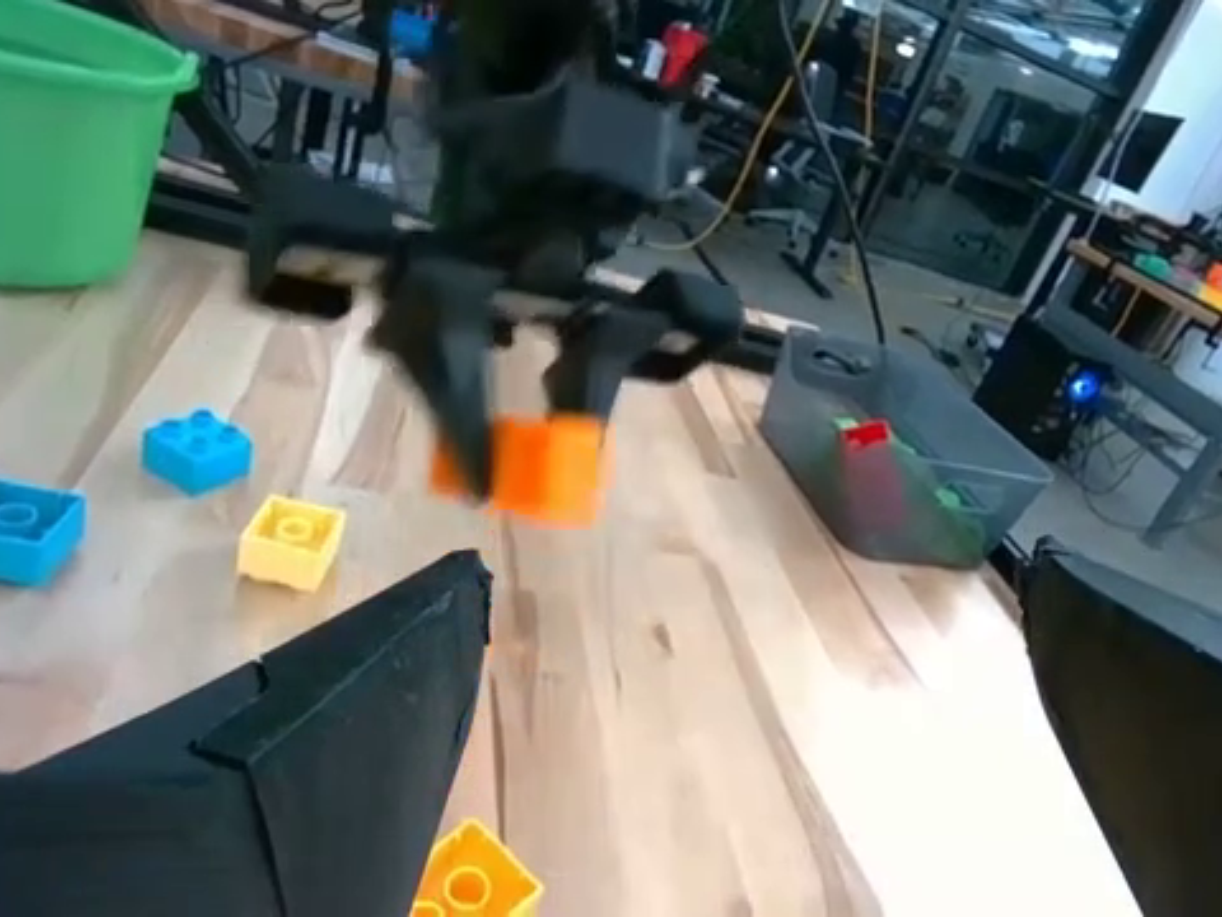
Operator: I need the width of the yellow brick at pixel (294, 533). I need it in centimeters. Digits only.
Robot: 3.5
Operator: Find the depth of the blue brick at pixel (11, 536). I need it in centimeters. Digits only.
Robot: 29.1
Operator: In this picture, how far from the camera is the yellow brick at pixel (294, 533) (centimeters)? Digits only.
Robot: 34.5
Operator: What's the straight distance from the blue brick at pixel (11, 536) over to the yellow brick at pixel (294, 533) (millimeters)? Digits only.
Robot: 93
